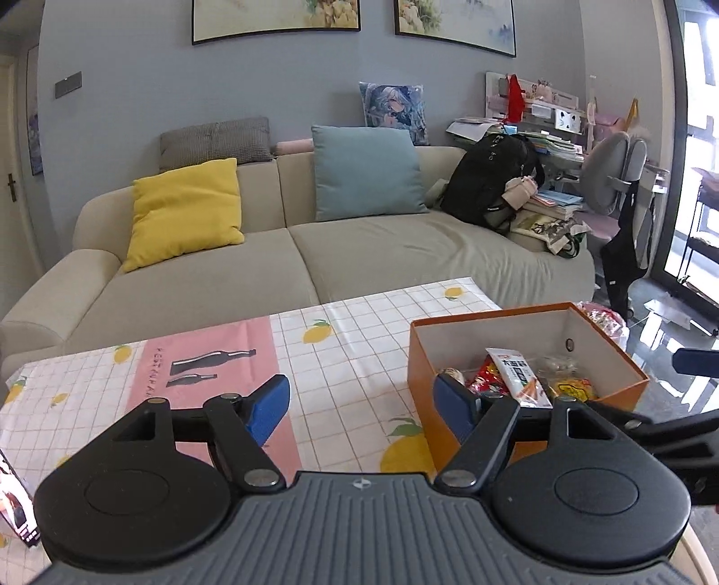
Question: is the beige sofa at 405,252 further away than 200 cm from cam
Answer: no

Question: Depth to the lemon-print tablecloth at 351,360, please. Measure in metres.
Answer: 0.580 m

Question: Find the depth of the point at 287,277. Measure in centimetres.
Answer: 87.8 cm

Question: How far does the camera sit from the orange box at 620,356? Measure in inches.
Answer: 14.8 in

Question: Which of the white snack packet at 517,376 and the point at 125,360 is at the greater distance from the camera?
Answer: the point at 125,360

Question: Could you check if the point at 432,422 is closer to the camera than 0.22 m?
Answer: no

